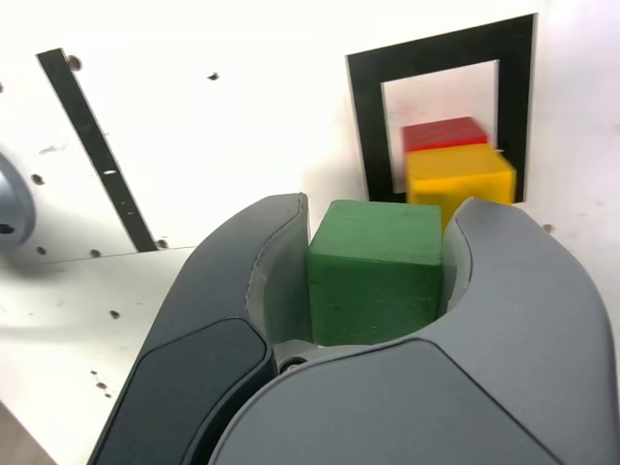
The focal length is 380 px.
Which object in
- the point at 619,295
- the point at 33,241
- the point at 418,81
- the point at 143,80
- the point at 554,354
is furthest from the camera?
the point at 33,241

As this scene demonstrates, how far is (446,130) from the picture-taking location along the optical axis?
20.6 cm

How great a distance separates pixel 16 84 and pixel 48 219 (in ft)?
0.340

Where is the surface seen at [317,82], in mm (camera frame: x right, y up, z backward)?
(6, 88, -222)

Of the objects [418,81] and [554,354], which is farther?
[418,81]

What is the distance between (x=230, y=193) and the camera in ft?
0.875

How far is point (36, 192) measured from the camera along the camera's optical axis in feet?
0.953

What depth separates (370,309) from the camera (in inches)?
4.58

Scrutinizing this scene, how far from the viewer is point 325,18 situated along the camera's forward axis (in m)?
0.205

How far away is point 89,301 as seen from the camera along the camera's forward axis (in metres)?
0.344

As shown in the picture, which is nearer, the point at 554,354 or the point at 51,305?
the point at 554,354

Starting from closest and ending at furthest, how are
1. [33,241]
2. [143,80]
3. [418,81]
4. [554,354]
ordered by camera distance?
1. [554,354]
2. [418,81]
3. [143,80]
4. [33,241]

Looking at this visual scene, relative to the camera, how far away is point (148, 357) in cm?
7.0

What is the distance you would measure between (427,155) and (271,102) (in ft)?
0.336

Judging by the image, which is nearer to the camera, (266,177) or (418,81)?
(418,81)

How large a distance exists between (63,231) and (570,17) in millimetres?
368

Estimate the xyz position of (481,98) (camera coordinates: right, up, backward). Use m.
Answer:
(0.099, 0.077, -0.213)

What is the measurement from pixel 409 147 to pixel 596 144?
0.117 metres

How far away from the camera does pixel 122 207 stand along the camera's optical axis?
28.6 cm

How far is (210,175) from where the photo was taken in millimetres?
262

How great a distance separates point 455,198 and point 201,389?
0.135 meters

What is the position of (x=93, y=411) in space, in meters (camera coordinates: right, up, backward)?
(-0.249, -0.208, -0.436)
